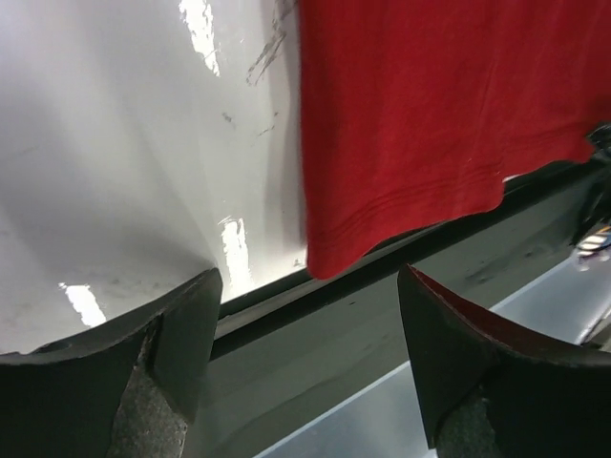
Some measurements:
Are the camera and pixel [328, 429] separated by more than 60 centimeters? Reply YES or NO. NO
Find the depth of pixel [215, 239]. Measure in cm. 14.1 centimeters
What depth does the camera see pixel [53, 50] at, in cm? 8.6 centimeters
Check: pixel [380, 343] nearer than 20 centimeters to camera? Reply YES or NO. NO
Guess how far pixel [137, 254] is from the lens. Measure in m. 0.127 meters
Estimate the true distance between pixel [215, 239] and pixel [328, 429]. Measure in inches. 9.0 inches
